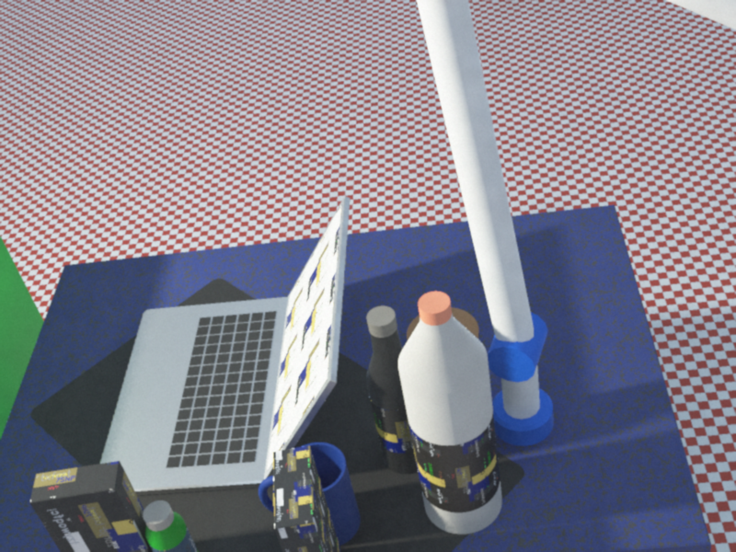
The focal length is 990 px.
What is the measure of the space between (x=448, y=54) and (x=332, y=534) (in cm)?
51.4

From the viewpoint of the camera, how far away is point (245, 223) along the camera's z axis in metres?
2.79

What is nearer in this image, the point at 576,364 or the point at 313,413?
the point at 313,413

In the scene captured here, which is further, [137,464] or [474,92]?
[137,464]

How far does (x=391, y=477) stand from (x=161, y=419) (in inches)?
12.48

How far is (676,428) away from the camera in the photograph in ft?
3.81

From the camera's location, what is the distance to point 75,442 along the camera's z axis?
1.28 metres

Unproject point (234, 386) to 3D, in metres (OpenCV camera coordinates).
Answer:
(-0.175, 0.145, 1.299)

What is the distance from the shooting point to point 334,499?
1.06 metres

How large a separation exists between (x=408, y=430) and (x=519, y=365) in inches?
5.72

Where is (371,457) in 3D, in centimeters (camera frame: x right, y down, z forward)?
(0.4, 21.8, 119.5)

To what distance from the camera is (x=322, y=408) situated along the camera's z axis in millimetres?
1265

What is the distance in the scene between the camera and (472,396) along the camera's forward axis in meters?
0.96

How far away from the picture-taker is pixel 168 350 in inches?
54.00

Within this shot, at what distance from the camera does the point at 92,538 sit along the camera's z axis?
1.06 m

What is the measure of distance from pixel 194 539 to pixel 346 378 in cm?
28.6

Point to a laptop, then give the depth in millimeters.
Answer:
(230,381), 1307 millimeters

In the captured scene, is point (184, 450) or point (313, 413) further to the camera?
point (184, 450)

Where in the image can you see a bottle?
(451,419)
